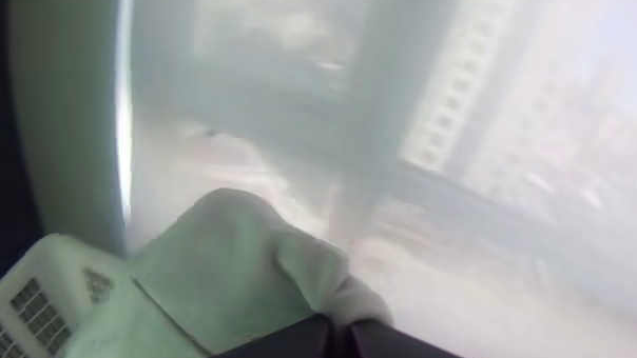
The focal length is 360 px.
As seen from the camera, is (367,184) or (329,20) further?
(367,184)

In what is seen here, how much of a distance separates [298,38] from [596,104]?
510 millimetres

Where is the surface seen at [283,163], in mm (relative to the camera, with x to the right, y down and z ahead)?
(-67, -30, 694)

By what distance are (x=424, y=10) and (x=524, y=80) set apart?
0.632ft

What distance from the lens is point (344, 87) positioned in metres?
0.594

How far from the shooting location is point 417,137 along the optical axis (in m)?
0.598

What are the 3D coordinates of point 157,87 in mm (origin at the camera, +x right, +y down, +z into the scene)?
(-333, -197, 691)

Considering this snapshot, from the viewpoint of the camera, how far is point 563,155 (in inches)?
20.82

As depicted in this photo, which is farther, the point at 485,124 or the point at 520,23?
the point at 485,124

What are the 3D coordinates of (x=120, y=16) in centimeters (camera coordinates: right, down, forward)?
(-41.7, -35.7, 63.4)

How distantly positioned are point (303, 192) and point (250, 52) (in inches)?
11.31

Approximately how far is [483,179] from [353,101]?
0.868 feet

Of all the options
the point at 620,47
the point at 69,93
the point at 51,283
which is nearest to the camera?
the point at 620,47

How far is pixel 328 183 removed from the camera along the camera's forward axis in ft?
2.258

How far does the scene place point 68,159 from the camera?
88.2cm

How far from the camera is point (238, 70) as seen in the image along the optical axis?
62.7 centimetres

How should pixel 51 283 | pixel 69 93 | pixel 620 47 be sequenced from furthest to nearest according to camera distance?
1. pixel 69 93
2. pixel 51 283
3. pixel 620 47

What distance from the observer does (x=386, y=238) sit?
2.337 feet

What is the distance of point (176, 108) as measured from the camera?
0.701 meters

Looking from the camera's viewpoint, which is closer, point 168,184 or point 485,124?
point 485,124

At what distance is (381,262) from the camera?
74.4 cm

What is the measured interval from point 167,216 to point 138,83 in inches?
13.27

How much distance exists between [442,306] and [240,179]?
528mm
